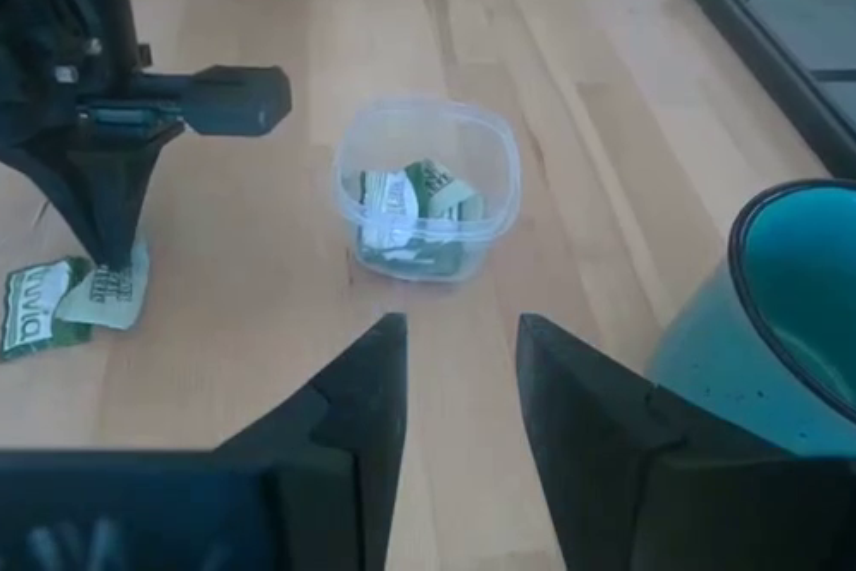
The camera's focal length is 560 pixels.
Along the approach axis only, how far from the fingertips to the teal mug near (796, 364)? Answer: around 5.3 cm
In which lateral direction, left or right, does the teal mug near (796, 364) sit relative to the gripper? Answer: right
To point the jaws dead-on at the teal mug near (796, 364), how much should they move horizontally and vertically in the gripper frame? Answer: 10.9 cm right, 3.4 cm down
